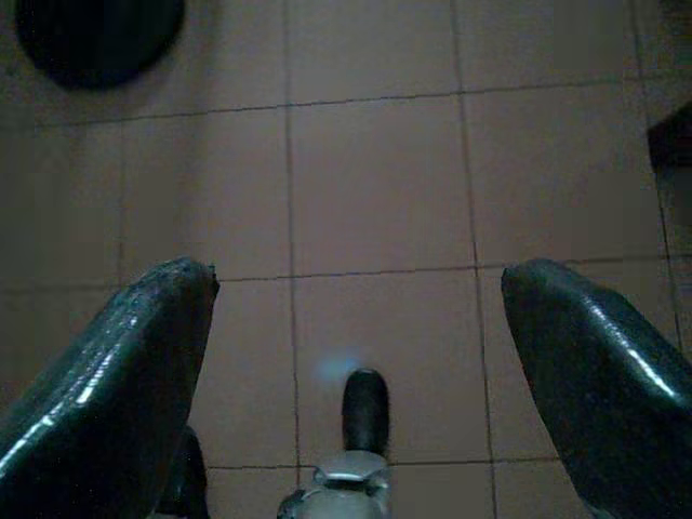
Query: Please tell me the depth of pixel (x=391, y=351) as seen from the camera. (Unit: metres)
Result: approx. 0.670 metres
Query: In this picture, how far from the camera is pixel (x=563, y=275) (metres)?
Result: approx. 0.081 metres
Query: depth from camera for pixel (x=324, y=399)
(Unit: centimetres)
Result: approx. 66.3 centimetres
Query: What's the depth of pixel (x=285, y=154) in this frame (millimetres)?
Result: approx. 733 millimetres
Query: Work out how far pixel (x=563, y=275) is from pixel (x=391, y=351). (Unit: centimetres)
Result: approx. 60.8 centimetres
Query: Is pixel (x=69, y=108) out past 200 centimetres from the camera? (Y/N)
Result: N
